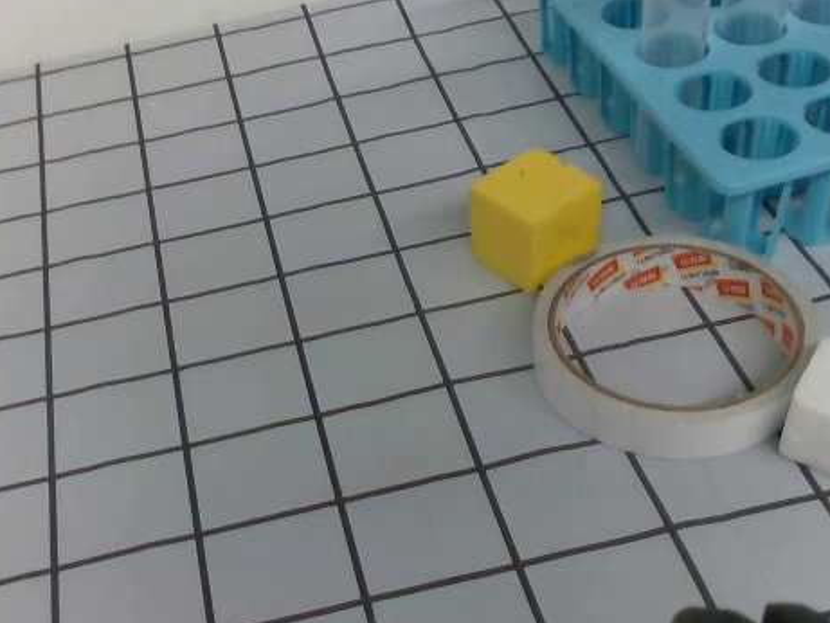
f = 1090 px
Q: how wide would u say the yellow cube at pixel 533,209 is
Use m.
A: 0.055 m
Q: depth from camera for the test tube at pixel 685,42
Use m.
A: 0.448 m
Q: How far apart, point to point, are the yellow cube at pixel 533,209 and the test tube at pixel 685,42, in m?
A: 0.103 m
